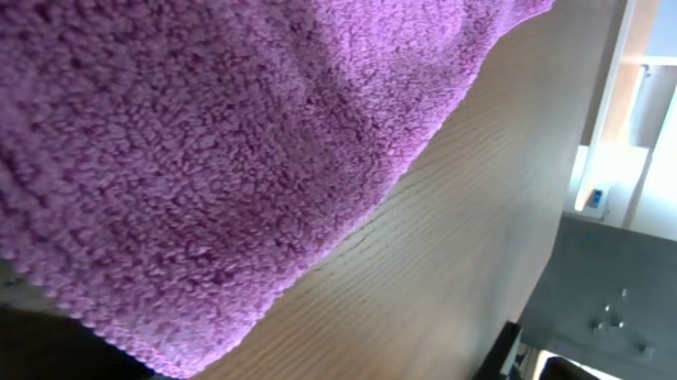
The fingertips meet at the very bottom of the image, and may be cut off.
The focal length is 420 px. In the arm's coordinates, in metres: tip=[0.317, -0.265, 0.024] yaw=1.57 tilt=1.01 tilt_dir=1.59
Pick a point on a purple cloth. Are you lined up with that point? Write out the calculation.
Purple cloth: pixel (183, 134)
Where the gripper would land if lowered vertically: (237, 322)
Offset right in the image ≈ -0.009 m
Offset up in the image ≈ 0.053 m
Image right, in the arm's axes = (cos(yaw), sin(yaw)) = (cos(1.57), sin(1.57)) = (0.001, 1.000)
Image up, in the arm's axes = (-sin(yaw), cos(yaw)) = (-1.000, 0.001)
Move = offset right · image right + offset up · image up = -0.009 · (0.001, 1.000) + 0.053 · (-1.000, 0.001) = (-0.053, -0.009) m
Goal = tip + move = (0.317, -0.265) + (-0.053, -0.009) = (0.264, -0.274) m
Distance to move = √((-0.053)² + (-0.009)²) = 0.054 m
Lined up (within 0.02 m)? 0.054 ≥ 0.02, so no
